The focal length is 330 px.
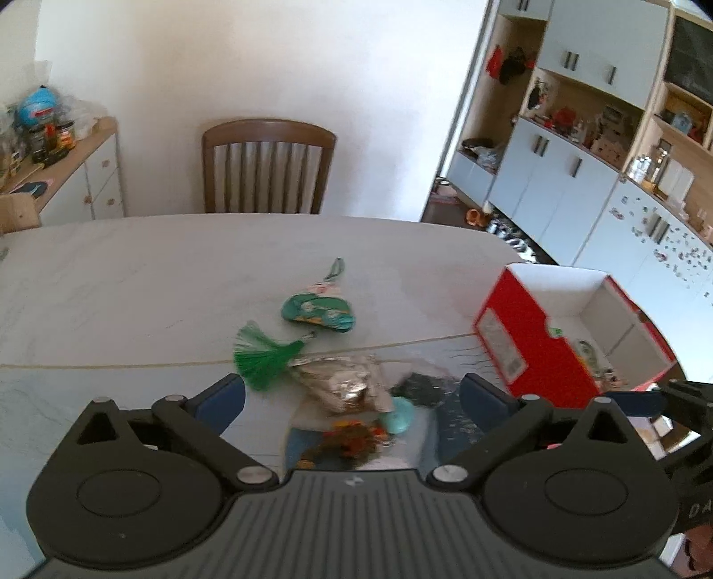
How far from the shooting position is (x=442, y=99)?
115.6 cm

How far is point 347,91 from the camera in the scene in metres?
1.043

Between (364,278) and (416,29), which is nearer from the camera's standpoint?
(364,278)

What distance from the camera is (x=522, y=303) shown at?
0.363 meters

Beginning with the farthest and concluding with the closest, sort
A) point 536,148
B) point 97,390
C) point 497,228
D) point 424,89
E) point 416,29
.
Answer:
1. point 497,228
2. point 536,148
3. point 424,89
4. point 416,29
5. point 97,390

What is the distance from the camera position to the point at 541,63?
1776mm

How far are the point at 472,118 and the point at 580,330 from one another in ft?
9.563

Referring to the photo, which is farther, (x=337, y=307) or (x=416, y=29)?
(x=416, y=29)

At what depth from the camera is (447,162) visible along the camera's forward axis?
9.903ft

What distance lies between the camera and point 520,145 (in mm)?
2191

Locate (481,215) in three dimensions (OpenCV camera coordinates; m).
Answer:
(1.090, -0.693, 2.640)

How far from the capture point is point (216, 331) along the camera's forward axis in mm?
360

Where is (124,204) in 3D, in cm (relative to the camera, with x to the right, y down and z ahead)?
(-87.4, -35.5, 102.2)

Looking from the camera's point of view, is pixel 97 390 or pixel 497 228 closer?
pixel 97 390

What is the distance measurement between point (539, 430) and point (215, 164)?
1.165 metres

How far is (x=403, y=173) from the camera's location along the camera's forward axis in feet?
4.459

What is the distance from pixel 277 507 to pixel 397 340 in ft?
1.211

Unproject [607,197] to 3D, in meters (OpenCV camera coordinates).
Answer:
(1.599, -0.630, 1.591)

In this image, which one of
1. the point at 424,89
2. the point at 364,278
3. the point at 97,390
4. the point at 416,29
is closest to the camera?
the point at 97,390

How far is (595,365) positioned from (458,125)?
9.717ft

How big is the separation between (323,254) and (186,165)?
0.862 m

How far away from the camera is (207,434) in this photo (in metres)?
0.076

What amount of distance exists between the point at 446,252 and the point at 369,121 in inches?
31.98
